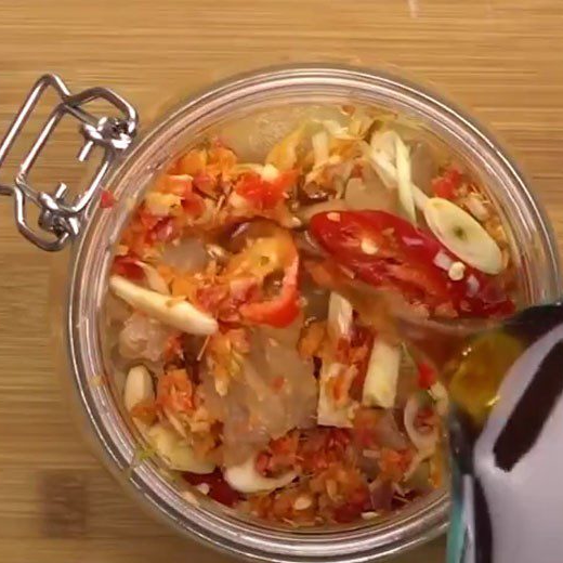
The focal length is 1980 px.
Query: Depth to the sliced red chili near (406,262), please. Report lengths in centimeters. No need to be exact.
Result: 41
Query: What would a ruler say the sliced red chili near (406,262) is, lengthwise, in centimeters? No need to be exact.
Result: 5
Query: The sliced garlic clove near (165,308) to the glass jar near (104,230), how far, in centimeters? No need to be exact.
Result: 2
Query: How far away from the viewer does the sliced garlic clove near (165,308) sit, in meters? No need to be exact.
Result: 0.41
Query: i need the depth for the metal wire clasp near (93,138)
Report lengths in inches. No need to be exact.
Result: 16
